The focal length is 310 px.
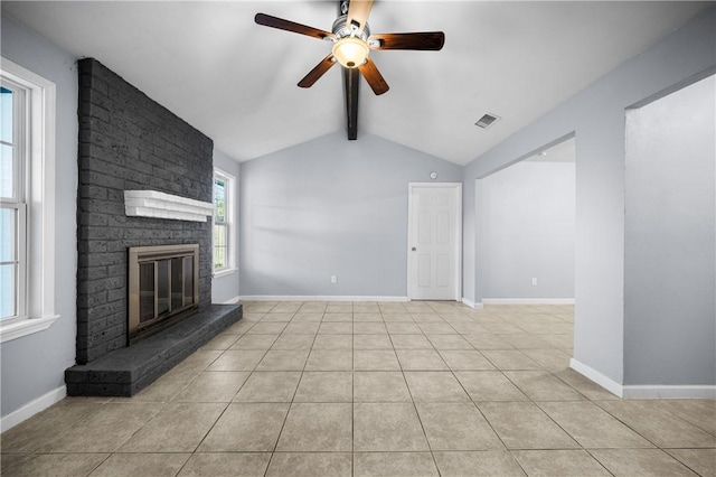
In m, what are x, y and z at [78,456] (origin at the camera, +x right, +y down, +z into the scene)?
(-1.45, 1.13, 1.61)

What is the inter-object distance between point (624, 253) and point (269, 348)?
3137mm

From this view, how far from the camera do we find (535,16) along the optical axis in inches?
81.7

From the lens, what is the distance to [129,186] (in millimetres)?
2682

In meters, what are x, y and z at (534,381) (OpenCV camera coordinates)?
(1.42, 1.15, 2.50)

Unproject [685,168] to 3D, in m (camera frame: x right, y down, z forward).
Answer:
(2.40, -0.51, 2.27)

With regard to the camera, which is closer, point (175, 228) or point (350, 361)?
point (350, 361)

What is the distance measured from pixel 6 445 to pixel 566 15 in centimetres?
414

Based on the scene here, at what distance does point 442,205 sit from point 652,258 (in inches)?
134

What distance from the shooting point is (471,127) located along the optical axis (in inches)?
155

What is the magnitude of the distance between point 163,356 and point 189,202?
164cm

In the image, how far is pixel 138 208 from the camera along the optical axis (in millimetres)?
2641

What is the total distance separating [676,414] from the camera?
6.66 ft

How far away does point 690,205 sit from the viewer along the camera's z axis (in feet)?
7.43

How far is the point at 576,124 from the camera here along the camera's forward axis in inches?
107

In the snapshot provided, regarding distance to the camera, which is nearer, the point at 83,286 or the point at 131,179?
the point at 83,286

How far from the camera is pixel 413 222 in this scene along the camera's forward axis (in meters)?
5.45

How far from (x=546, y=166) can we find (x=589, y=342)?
366 cm

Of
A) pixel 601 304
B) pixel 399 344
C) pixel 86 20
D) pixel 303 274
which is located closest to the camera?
pixel 86 20

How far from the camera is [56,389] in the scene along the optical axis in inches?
83.4

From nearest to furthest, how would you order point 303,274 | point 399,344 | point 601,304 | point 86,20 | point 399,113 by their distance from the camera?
point 86,20 → point 601,304 → point 399,344 → point 399,113 → point 303,274

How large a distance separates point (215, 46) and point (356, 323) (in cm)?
332

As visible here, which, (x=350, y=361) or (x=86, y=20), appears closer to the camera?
(x=86, y=20)
